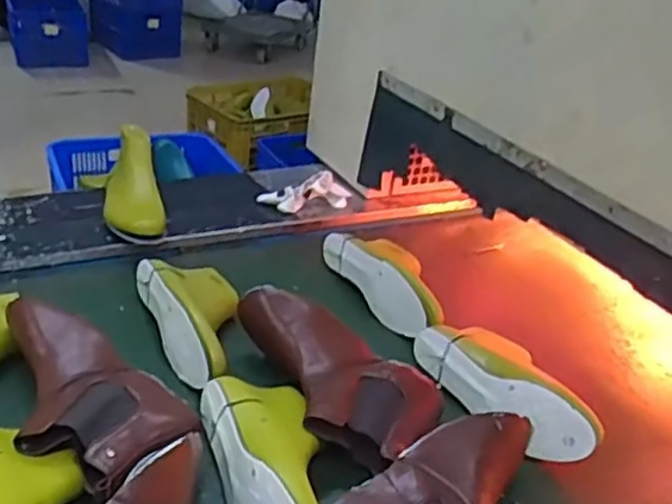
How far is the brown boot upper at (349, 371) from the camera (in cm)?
89.1
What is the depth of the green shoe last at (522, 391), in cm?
91.5
